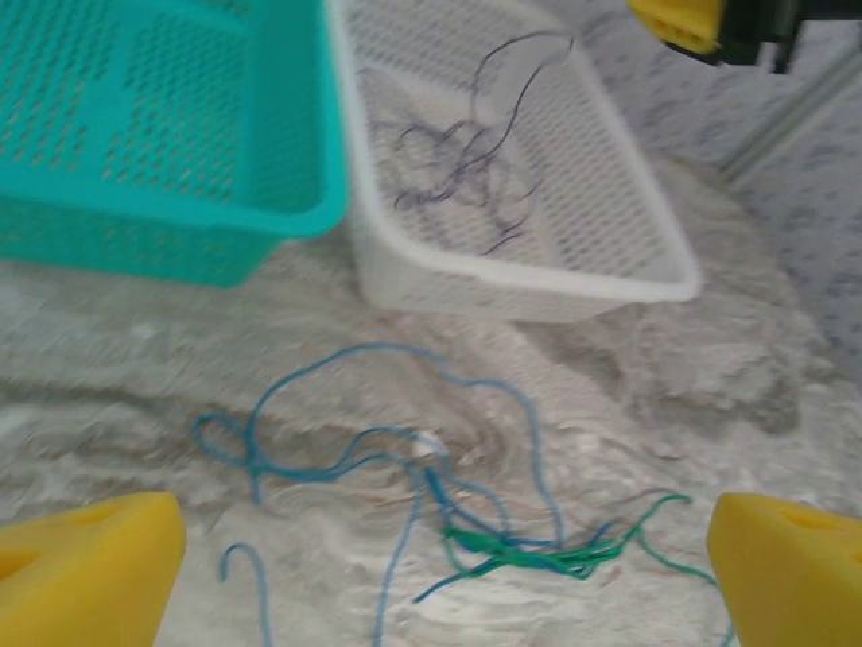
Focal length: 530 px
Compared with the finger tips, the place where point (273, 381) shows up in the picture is higher.
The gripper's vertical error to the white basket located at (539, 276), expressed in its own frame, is 1.3 inches down.
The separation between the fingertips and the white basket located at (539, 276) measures 8.7 inches.
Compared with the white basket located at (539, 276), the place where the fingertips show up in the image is lower.
